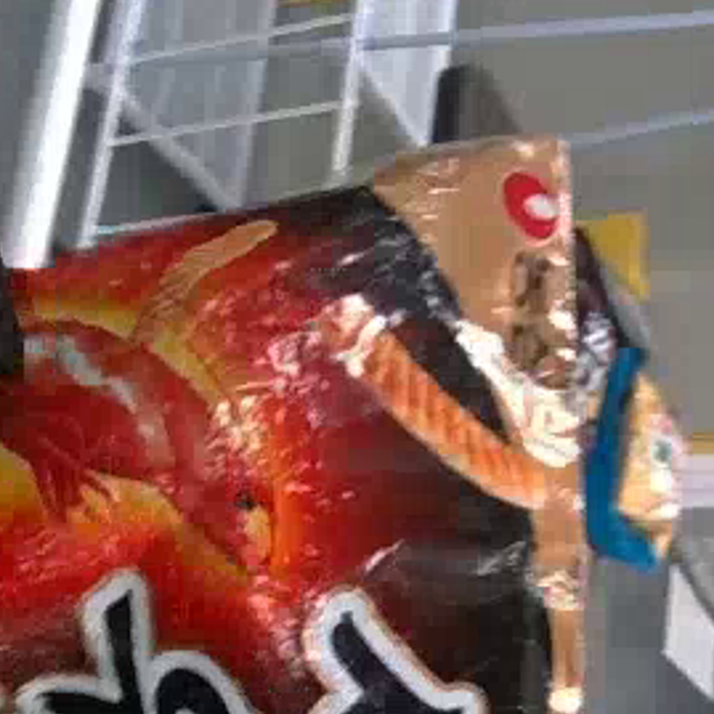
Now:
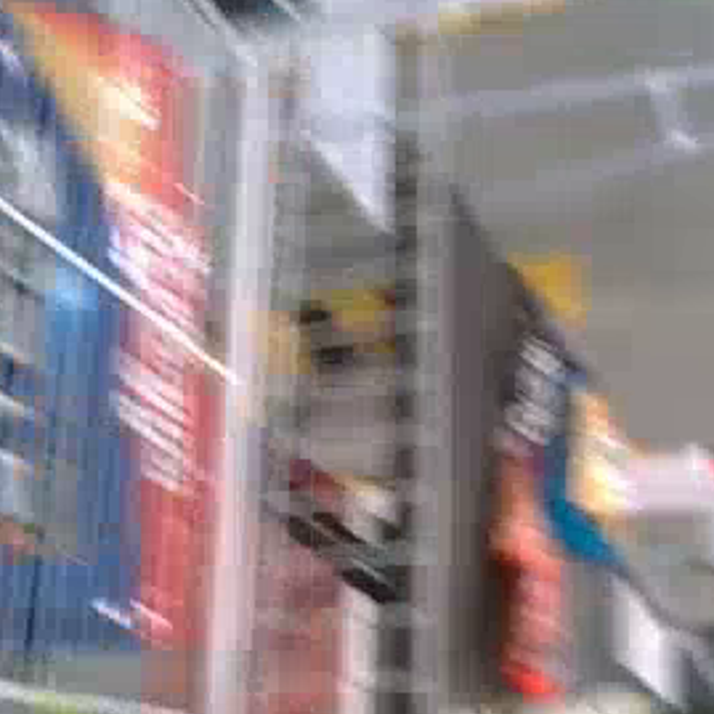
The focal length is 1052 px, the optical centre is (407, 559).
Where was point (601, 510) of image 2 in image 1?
[645, 516]
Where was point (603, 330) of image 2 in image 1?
[670, 305]
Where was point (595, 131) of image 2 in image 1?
[683, 71]
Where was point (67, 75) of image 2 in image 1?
out of view
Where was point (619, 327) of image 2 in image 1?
[689, 303]
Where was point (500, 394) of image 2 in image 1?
hidden
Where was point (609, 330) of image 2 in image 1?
[676, 305]
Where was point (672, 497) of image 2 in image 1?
out of view
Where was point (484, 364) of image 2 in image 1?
hidden
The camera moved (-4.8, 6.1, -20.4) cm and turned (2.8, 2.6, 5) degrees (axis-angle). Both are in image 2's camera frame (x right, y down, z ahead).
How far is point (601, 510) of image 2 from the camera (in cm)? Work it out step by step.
Same point in image 1: (645, 516)
Lens distortion: small
Without the rotation = (645, 516) rotated by (-2.8, -2.6, -5) degrees = (593, 549)
Parallax in y = 549 - 510 = 39 px
Pixels from centre = 549 - 559 = -10 px
Depth = (focal length * move down - pixels from centre * move ahead) / parallax = (1052 * 6.1 - (-10) * (-20.4)) / 39 = (6417.2 - 204) / 39 = 6213.2 / 39 = 159.3 cm
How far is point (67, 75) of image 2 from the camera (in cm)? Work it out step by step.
Same point in image 1: out of view, so can't triangulate
Depth by eye: about 43.2 cm
